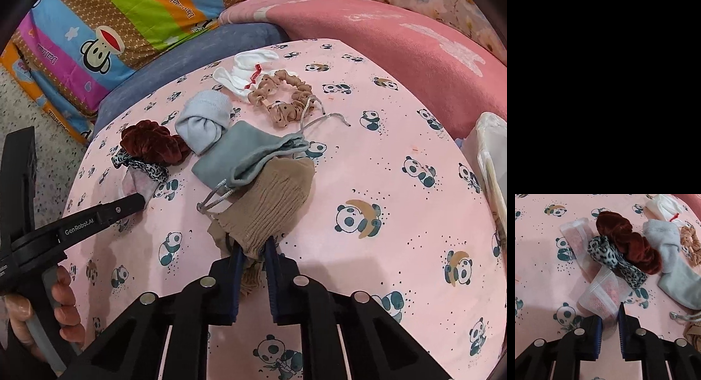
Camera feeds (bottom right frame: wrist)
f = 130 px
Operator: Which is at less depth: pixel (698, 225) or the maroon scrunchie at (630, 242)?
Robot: the maroon scrunchie at (630, 242)
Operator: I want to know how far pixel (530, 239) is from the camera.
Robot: roughly 13.6 cm
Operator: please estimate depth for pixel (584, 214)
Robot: roughly 17.2 cm
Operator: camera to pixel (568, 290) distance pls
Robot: roughly 12.8 cm
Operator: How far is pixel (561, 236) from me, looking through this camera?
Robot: roughly 14.8 cm
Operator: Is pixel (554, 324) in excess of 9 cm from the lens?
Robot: yep
